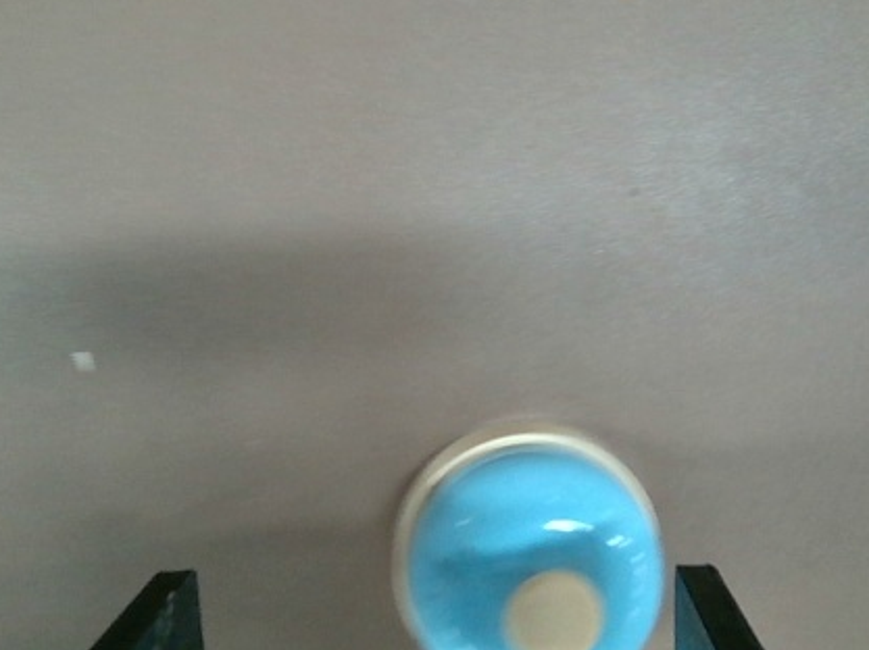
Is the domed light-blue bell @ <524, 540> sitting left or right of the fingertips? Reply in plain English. Relative to my fingers, the domed light-blue bell @ <524, 540> is on my right.
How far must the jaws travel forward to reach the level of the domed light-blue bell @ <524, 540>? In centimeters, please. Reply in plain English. The approach-axis offset between the TCP and the domed light-blue bell @ <524, 540> is 0.6 centimeters.
